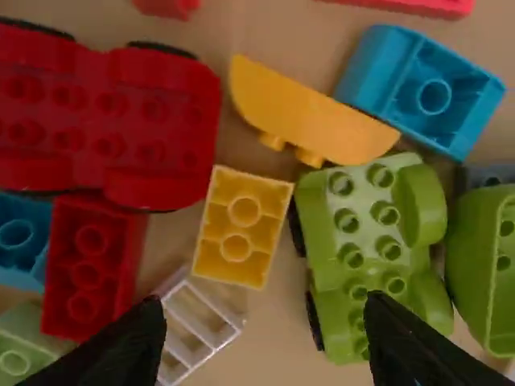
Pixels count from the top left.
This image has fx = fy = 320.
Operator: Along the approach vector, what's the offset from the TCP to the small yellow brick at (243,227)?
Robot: 39 millimeters
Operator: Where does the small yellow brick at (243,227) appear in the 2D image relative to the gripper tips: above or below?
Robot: above
